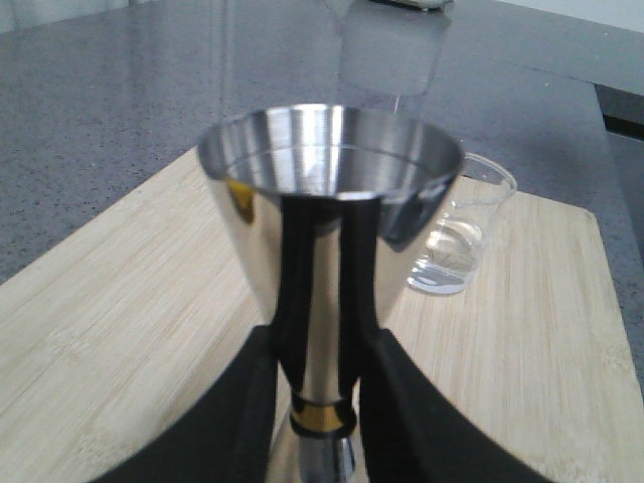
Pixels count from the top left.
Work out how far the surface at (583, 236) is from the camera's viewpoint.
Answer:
323 mm.
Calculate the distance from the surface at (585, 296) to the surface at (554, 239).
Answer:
52 mm.
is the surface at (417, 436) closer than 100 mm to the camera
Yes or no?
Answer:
Yes.
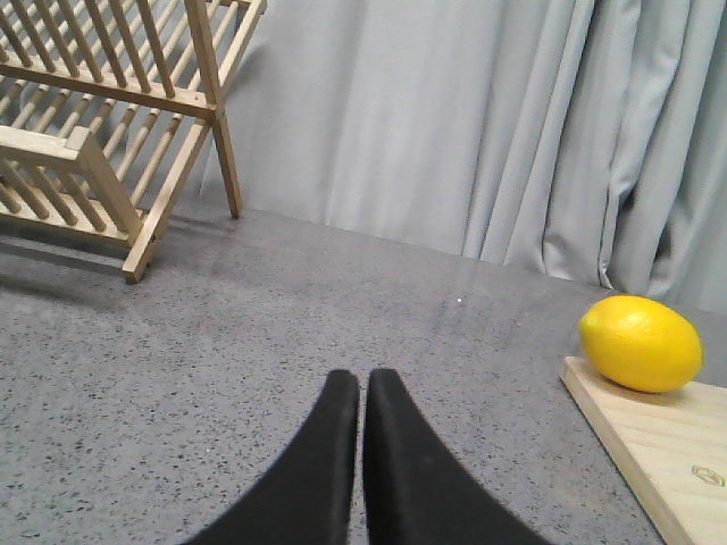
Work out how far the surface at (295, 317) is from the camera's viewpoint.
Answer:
453 mm.
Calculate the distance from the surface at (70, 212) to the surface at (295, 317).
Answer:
186 mm.
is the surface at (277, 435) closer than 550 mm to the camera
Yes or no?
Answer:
Yes.
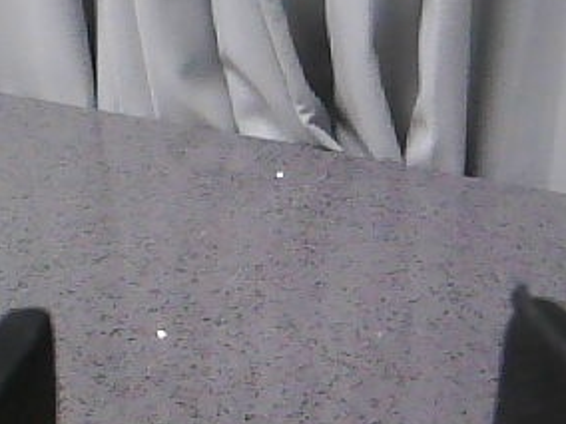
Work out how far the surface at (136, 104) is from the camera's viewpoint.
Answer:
726 mm.
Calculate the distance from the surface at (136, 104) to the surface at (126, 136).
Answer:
39 mm.
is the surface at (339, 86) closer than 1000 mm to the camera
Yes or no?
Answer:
Yes.
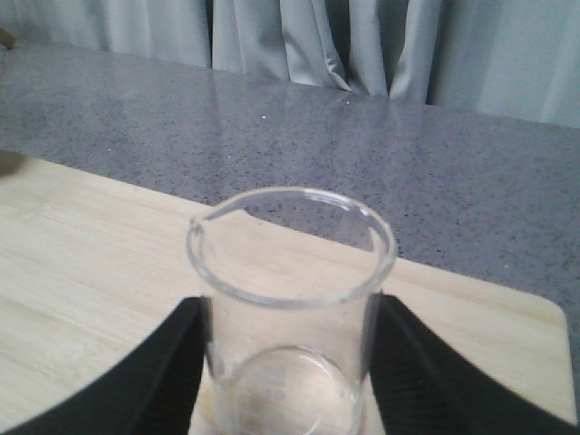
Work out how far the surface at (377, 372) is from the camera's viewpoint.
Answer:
109 mm.
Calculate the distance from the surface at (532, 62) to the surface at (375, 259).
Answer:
407 mm.
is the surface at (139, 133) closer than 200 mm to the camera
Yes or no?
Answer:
No.
